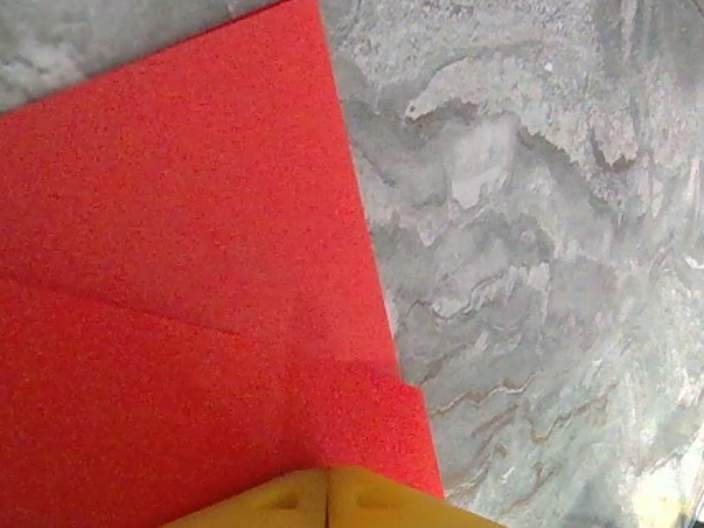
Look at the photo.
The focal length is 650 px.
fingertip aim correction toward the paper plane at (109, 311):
0.9 inches to the left, 1.5 inches up.
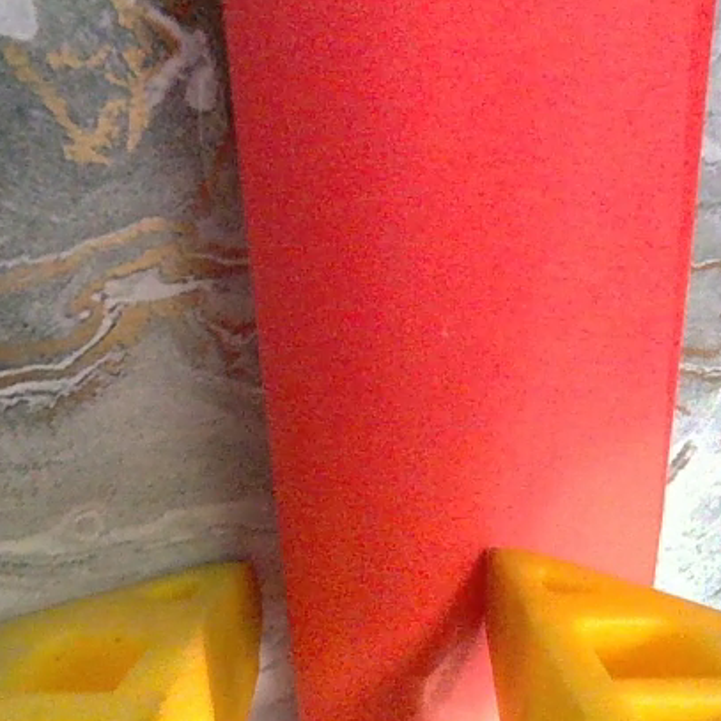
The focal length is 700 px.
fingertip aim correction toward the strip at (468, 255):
0.5 inches to the right, 1.8 inches up.
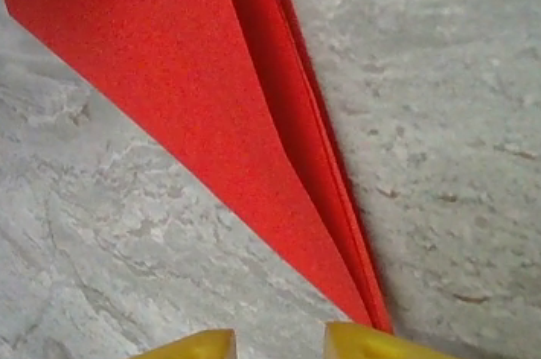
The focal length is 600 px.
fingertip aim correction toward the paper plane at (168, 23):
0.9 inches to the left, 1.6 inches up.
